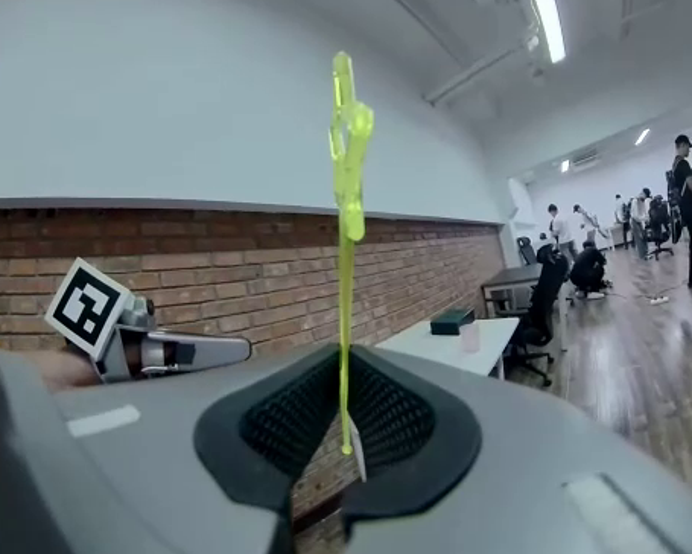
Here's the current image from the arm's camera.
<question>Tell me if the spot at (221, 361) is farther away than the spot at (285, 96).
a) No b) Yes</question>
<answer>a) No</answer>
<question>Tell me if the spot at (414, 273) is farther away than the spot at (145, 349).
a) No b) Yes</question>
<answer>b) Yes</answer>
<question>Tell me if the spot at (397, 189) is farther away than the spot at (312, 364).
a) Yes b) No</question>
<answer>a) Yes</answer>
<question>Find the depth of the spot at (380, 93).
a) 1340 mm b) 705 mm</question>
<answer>a) 1340 mm</answer>
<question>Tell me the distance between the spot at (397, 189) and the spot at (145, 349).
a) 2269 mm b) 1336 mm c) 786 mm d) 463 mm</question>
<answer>b) 1336 mm</answer>
